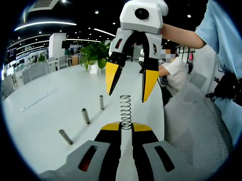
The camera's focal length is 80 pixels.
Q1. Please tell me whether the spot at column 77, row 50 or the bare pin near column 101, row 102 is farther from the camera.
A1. spot at column 77, row 50

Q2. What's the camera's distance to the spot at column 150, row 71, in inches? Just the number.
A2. 4.3

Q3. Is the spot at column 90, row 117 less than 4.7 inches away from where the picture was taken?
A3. No.

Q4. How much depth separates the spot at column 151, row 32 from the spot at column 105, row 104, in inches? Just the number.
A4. 7.9

